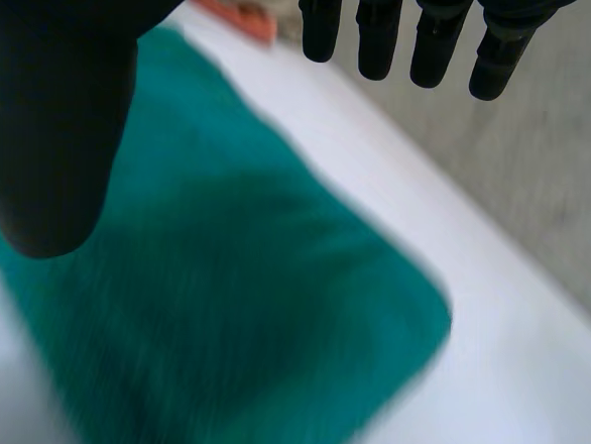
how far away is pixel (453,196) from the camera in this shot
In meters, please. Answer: 0.555 m
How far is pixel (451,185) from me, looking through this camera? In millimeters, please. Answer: 605 mm
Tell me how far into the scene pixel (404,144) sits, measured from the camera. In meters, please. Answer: 0.607 m
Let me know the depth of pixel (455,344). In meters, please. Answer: 0.269 m
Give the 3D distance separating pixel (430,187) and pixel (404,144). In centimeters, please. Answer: 11.9 cm
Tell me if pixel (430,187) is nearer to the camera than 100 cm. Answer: yes
